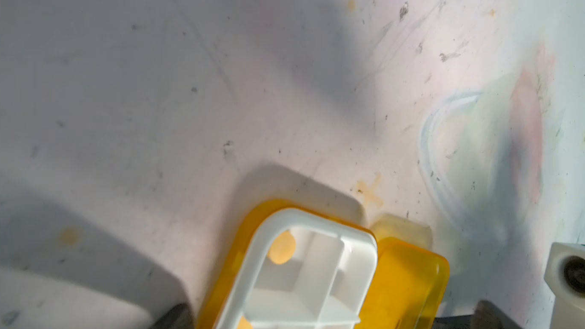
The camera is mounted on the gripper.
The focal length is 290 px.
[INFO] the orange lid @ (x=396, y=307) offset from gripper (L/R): right by 33 mm
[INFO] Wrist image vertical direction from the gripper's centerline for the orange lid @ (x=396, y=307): down
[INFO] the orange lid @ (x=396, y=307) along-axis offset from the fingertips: 32 mm
